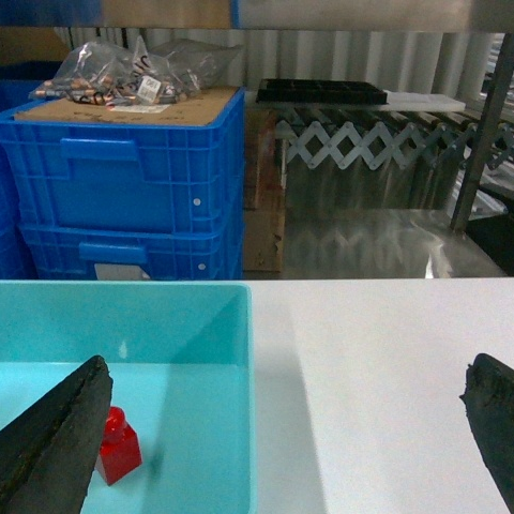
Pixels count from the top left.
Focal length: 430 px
How far is the red block at (x=120, y=448) displaced sideways from the gripper fingers? In inches, please.
Left: 4.2 inches.
How far is it, along the gripper's heading, from the fingertips to the blue box at (x=215, y=320)? In inches, please.
10.8 inches.
Estimate the left/right move needed to align the gripper with the blue box at (x=215, y=320). In inches, please.
Left: 1.7 inches.
What is the depth gap between the gripper fingertips and the red block at (x=120, y=448), along the approach direction only? In inches, please.
5.6 inches.
